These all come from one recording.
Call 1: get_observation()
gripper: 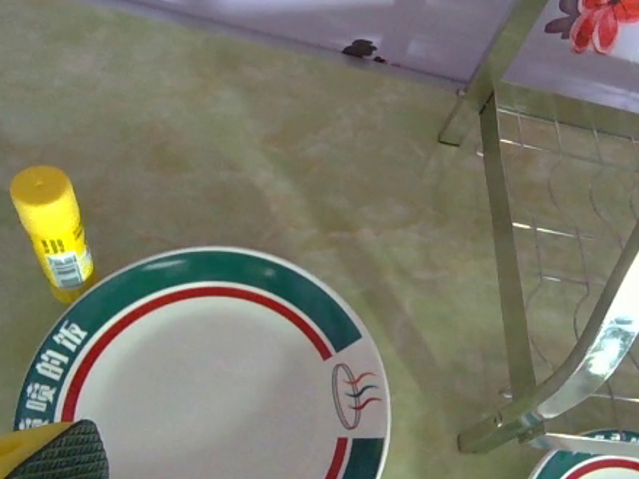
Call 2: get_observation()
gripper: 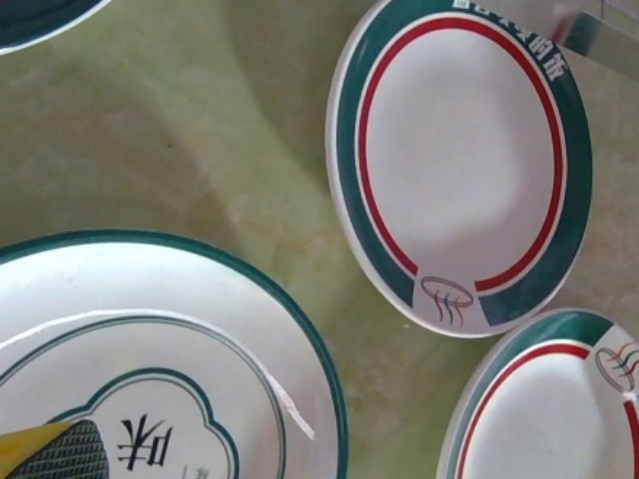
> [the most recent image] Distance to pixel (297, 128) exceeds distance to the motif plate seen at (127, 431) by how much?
Looks like 4.0 cm.
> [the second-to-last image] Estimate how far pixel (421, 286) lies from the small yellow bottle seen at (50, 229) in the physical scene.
It's about 24.4 cm.
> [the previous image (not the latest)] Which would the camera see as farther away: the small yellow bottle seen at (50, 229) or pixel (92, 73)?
Pixel (92, 73) is further away.
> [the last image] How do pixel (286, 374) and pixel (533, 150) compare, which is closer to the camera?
Pixel (286, 374) is closest.
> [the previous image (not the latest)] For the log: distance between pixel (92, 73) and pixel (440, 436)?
Straight line: 37.5 cm.
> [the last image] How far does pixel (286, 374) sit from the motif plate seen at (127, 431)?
Estimated: 6.2 cm.
